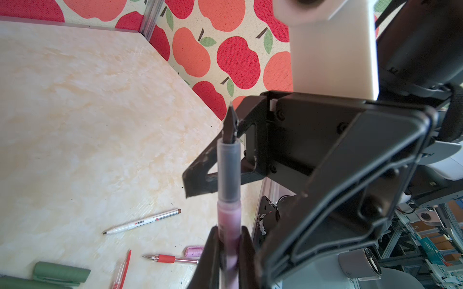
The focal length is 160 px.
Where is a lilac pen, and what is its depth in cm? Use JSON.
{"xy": [229, 148], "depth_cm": 6.6}
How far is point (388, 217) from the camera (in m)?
0.08
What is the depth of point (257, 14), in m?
0.53
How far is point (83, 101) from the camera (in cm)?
34.3
